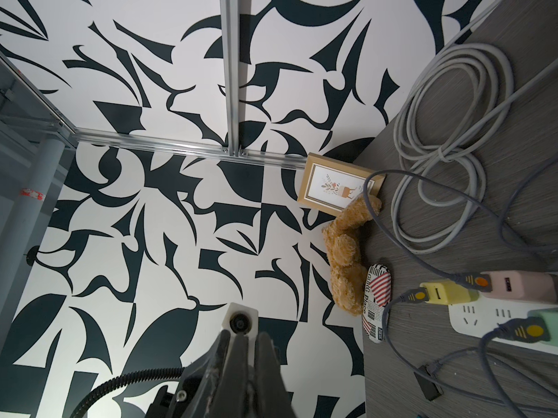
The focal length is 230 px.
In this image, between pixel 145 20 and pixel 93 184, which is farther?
pixel 93 184

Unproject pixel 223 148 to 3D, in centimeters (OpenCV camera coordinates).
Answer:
(-18.9, -18.9, 76.7)

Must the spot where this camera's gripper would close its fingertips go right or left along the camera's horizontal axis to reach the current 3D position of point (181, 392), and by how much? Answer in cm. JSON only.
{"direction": "left", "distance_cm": 5.8}

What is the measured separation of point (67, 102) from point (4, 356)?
0.643 m

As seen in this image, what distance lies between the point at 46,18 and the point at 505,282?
0.796 metres

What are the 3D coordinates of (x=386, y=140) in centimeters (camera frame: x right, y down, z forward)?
(26.1, -15.9, 61.6)

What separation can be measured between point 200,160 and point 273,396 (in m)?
0.786

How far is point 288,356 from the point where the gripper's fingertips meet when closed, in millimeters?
646

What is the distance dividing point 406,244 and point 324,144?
0.367 metres

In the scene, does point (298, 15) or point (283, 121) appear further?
point (283, 121)

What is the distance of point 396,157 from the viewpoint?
1.857ft

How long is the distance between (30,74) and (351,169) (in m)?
0.825

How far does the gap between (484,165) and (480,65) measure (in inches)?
5.62

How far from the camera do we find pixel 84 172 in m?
0.686

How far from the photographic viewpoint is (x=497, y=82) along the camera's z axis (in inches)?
14.32

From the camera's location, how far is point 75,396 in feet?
1.717

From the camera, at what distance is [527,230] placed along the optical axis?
0.314 metres

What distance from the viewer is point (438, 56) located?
0.474 metres

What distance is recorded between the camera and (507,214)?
1.100ft

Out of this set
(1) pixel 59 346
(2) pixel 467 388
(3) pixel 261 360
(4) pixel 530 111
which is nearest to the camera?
(3) pixel 261 360

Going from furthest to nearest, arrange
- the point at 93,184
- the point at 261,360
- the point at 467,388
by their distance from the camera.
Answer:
the point at 93,184 > the point at 467,388 > the point at 261,360

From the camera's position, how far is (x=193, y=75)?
1.714 feet

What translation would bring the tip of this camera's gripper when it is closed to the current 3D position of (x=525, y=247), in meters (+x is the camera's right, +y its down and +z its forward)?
(0.290, -0.010, 0.208)

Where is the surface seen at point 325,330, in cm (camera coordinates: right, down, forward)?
(13.0, 32.6, 69.1)

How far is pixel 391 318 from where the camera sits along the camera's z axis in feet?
1.742

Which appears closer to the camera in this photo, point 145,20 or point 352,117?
point 145,20

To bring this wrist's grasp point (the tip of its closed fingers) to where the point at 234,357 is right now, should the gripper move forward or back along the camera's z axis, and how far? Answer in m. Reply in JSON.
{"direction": "back", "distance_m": 0.019}
